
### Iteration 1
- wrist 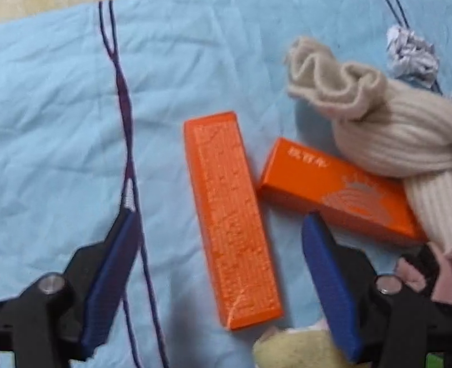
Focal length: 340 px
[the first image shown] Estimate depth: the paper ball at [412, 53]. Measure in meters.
0.175 m

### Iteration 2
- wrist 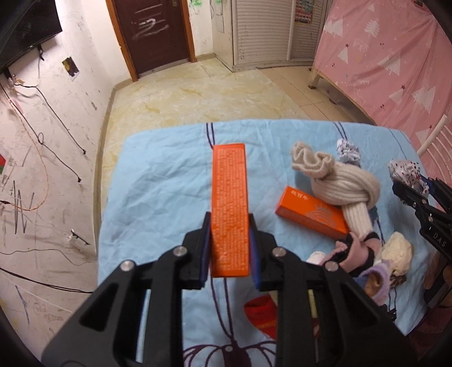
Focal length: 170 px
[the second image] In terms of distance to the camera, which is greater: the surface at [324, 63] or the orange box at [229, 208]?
the surface at [324, 63]
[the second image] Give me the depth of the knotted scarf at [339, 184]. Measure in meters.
0.135 m
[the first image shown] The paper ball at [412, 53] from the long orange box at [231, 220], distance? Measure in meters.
0.150 m
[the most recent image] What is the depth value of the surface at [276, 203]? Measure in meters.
0.179 m
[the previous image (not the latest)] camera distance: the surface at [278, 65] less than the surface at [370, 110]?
no
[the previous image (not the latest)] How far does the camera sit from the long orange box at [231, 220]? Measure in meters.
0.136 m
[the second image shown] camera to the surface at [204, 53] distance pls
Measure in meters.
1.901 m
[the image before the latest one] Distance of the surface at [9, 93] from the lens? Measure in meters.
0.161 m
